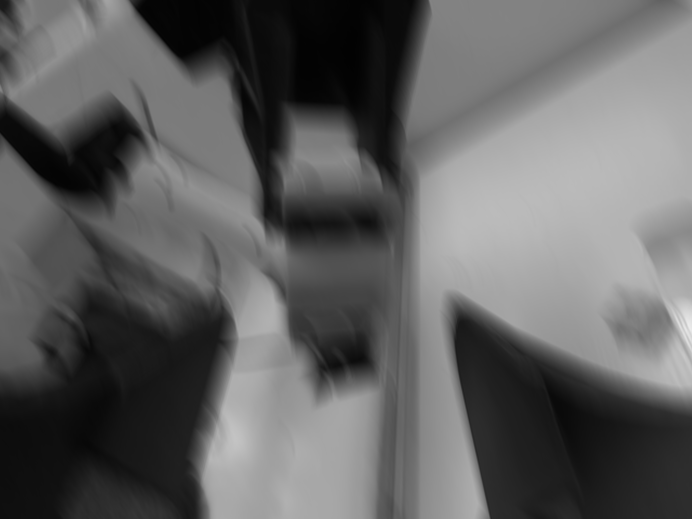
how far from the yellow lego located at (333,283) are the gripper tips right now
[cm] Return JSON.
{"answer_cm": 2.9}

